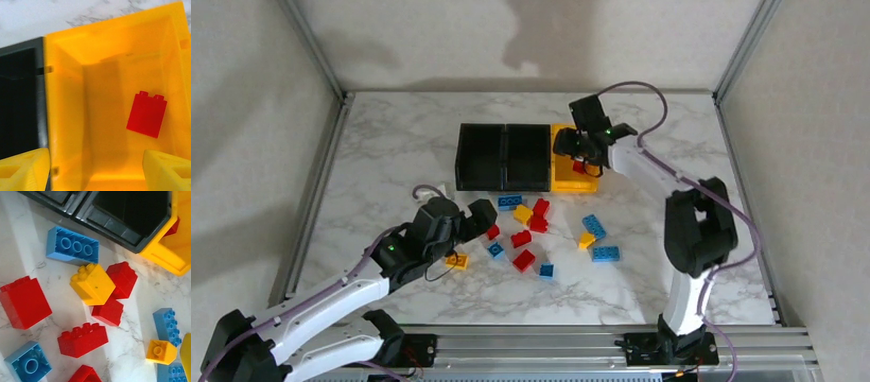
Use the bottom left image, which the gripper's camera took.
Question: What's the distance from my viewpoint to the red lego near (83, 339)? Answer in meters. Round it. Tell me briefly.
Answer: The distance from the camera to the red lego near (83, 339) is 0.22 m.

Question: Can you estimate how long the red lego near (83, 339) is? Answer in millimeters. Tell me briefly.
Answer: Physically, the red lego near (83, 339) is about 57 mm in length.

